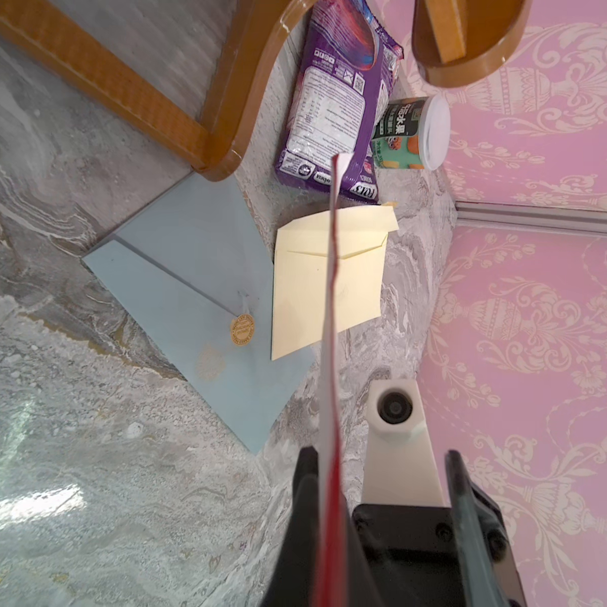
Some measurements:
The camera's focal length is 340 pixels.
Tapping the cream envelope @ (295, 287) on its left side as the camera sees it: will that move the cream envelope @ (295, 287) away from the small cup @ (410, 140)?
no
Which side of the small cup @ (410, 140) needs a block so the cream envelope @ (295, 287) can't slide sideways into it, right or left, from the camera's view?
left
